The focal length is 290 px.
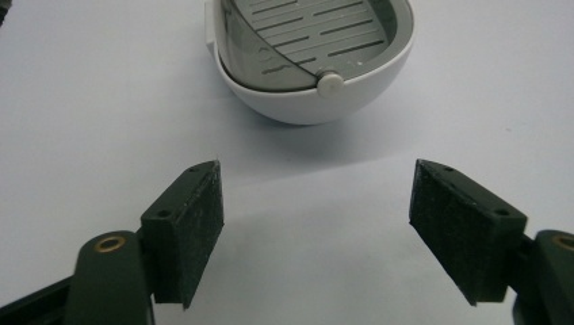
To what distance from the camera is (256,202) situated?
0.426 ft

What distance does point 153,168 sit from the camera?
0.441ft

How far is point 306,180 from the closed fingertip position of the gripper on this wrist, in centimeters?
2.6

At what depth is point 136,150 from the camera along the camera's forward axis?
13.9 cm

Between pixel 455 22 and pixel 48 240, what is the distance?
28.8 centimetres

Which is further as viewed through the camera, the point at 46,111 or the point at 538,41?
the point at 538,41

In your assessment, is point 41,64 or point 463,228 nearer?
point 463,228

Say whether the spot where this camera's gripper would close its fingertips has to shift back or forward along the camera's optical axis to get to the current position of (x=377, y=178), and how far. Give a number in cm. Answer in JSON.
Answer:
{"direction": "forward", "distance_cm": 3.0}

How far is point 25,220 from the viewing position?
11.7 centimetres

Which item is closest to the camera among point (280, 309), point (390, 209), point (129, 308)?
point (129, 308)

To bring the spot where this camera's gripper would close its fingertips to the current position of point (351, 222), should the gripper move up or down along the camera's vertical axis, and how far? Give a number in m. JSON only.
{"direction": "down", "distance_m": 0.020}

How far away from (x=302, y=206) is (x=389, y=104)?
85mm

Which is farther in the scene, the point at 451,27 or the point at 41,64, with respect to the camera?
the point at 451,27

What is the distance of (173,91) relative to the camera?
16.1 cm

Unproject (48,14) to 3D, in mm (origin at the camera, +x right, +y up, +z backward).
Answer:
(-153, 95, -187)

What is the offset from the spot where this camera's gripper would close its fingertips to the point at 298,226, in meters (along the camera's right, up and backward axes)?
(-0.005, -0.021, -0.013)

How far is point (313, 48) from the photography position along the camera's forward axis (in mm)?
140

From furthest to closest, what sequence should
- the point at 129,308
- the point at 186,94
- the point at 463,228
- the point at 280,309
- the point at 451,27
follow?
1. the point at 451,27
2. the point at 186,94
3. the point at 280,309
4. the point at 463,228
5. the point at 129,308

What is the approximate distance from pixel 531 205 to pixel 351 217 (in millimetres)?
92

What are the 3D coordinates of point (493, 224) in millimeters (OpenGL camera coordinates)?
(46, -14, -65)

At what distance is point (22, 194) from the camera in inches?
4.84

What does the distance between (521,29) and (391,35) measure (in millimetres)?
185

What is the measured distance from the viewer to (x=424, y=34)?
8.39 inches

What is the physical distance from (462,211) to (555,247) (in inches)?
0.72

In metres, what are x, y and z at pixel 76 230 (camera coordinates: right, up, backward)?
(-0.084, -0.028, -0.117)

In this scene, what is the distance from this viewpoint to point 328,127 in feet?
0.515

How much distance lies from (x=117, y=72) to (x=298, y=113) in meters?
0.115
